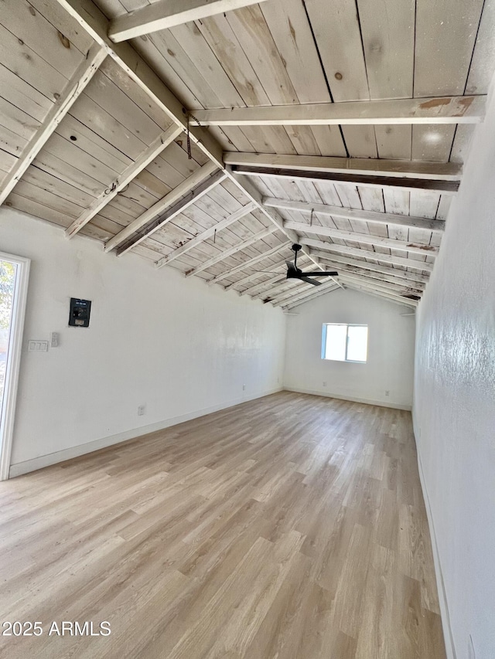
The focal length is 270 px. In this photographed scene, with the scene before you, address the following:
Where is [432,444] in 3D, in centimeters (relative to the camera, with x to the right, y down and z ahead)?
(158, 98, 230)

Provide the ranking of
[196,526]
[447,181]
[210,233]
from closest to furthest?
1. [447,181]
2. [196,526]
3. [210,233]

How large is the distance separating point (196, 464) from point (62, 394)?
165 cm

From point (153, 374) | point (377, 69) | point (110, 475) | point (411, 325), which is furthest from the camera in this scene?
point (411, 325)

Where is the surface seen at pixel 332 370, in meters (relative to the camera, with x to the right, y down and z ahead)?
(2.34, 1.13, 7.48)

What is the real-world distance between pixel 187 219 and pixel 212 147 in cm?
105

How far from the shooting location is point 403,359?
21.9ft

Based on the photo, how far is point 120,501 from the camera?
231 cm

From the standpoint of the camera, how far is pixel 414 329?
6531mm

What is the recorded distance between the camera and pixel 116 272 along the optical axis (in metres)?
3.45

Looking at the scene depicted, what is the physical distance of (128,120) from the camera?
5.97ft

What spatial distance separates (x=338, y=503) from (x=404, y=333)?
5378mm

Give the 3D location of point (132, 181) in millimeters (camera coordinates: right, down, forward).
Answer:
(-1006, -1301, 2371)

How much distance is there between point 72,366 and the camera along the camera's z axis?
3.00 meters

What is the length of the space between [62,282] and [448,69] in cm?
338

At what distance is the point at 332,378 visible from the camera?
7449 mm

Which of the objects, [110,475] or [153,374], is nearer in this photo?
[110,475]

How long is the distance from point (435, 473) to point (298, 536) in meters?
1.13

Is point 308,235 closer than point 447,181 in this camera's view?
No

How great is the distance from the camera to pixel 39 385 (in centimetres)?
273

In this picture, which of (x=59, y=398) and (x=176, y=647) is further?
(x=59, y=398)

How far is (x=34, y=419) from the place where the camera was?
2.70 meters

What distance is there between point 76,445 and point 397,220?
3978 mm
